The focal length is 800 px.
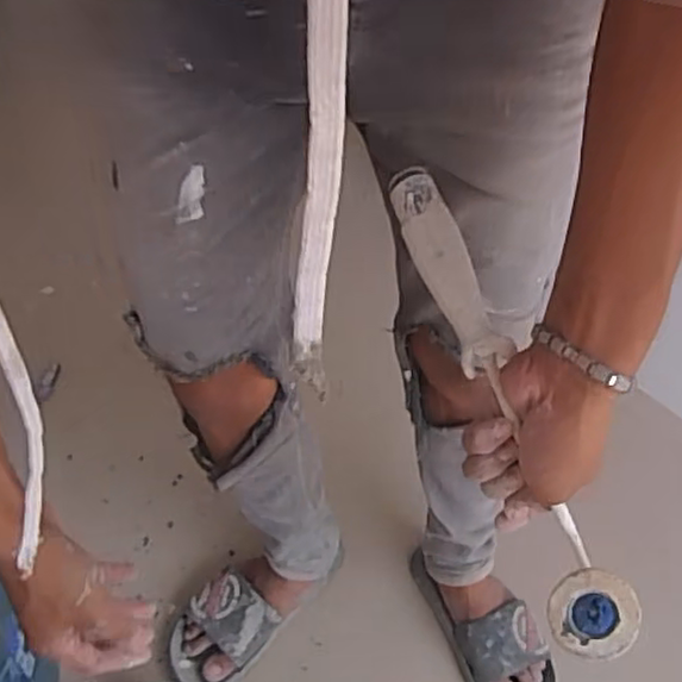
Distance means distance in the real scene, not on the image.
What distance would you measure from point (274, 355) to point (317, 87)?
0.53 m

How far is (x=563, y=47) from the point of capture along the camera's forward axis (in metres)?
0.52

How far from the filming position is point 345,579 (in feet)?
3.40

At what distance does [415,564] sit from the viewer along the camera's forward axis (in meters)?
1.07

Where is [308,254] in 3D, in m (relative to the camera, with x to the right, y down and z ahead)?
(-0.008, -0.022, 0.222)

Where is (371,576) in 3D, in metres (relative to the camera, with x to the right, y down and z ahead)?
(0.043, 0.321, 1.047)

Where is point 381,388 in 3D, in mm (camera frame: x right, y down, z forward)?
(60, 73, 1141)

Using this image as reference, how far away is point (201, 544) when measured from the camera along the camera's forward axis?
3.616ft

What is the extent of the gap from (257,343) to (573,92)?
1.011ft

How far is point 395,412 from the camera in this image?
113.4 cm

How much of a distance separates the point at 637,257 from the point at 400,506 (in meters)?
0.74

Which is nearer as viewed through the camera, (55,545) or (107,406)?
(55,545)

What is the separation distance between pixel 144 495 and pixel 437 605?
0.44 m

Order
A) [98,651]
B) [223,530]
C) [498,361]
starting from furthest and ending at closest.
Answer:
[223,530] > [98,651] > [498,361]

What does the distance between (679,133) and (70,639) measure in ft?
1.56

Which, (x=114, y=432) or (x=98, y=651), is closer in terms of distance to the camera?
(x=98, y=651)

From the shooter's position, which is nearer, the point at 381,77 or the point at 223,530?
the point at 381,77

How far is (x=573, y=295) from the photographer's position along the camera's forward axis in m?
0.43

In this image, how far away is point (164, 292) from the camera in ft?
2.08

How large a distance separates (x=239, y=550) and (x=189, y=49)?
743 millimetres

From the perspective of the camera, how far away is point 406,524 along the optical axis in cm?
109.3

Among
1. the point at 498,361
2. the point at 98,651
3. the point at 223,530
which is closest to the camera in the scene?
the point at 498,361

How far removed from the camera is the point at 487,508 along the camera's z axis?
2.979 feet
